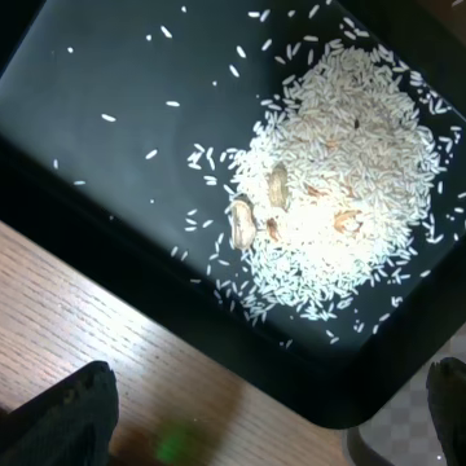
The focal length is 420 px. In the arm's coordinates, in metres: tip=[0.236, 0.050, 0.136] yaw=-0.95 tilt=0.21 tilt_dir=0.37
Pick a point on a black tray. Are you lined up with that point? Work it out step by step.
Black tray: at (5, 97)
Spot straight below the gripper: (255, 229)
Error right in the image ≈ -0.128 m
Error up in the image ≈ 0.069 m
Image right, in the arm's axes = (cos(yaw), sin(yaw)) = (cos(-0.95), sin(-0.95)) = (0.582, -0.813)
Image up, in the arm's axes = (-sin(yaw), cos(yaw)) = (0.813, 0.582)
Move = error right × image right + error up × image up = -0.128 × (0.582, -0.813) + 0.069 × (0.813, 0.582) = (-0.018, 0.144) m
Goal = tip + move = (0.236, 0.050) + (-0.018, 0.144) = (0.218, 0.194) m
Distance to move = √((-0.018)² + 0.144²) = 0.145 m
Lined up (within 0.02 m)? 0.145 ≥ 0.02, so no
